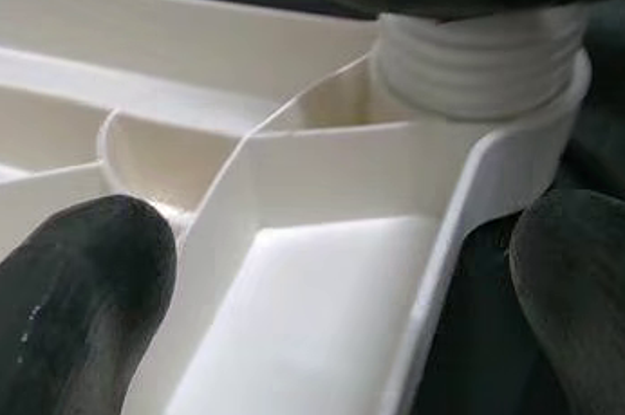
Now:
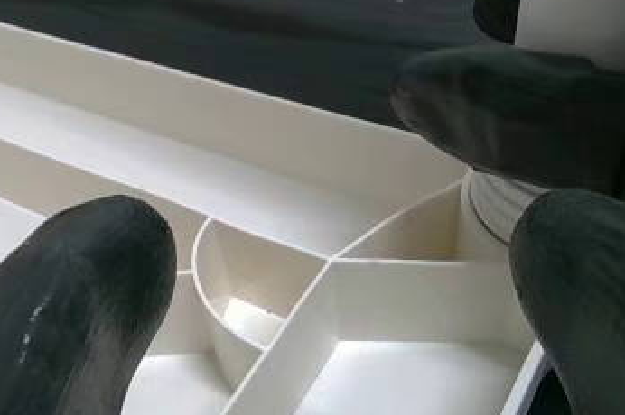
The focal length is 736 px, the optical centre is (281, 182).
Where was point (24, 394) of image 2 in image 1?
on the gripper
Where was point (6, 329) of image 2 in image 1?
on the gripper
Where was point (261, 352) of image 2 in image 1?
hidden
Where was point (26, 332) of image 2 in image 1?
on the gripper
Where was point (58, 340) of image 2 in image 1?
on the gripper
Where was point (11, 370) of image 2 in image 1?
on the gripper
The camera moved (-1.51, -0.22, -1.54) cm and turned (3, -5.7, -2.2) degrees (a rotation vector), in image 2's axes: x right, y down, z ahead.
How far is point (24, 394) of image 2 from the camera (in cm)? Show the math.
In image 1: it moves with the camera, so can't triangulate
Estimated depth ≈ 5.9 cm
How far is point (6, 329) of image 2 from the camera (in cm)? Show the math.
In image 1: it moves with the camera, so can't triangulate
Estimated depth ≈ 6.4 cm
